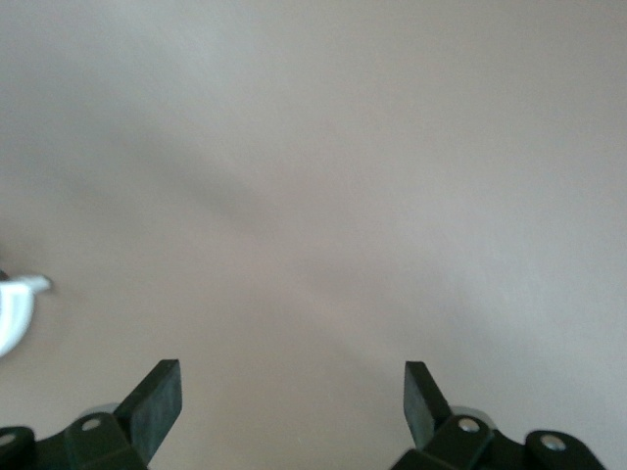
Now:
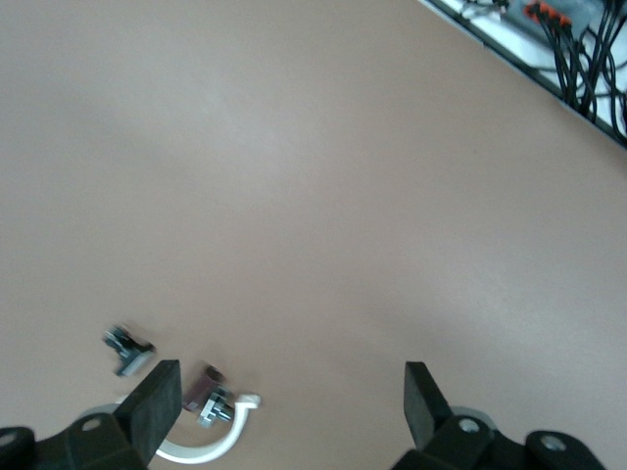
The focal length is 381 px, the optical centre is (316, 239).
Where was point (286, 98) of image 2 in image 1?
out of view
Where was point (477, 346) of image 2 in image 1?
[386, 210]
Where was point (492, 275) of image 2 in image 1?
[414, 94]
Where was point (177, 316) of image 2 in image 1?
out of view
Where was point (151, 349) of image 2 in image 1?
out of view
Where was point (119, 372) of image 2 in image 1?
out of view
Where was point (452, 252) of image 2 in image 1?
[350, 51]
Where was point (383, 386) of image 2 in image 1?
[240, 269]
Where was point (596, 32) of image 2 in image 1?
out of view
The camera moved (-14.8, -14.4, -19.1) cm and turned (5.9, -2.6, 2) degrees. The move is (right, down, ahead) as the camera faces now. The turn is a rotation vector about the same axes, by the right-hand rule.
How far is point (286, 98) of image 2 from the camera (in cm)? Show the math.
Match in image 1: out of view, so can't triangulate
Depth ≈ 51.2 cm
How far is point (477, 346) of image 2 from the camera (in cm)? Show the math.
Match in image 1: (386, 210)
Lens distortion: small
Corrected for the turn = (386, 210) rotated by (-5.9, 2.6, -2) degrees = (403, 246)
Shift in y = 246 - 346 = -100 px
Pixels from centre = 246 - 239 = 7 px
Depth = (focal length * move down - pixels from centre * move ahead) / shift = (381 * (-14.4) - 7 * (-19.1)) / (-100) = (-5486.4 - (-133.7)) / (-100) = -5352.7 / (-100) = 53.5 cm
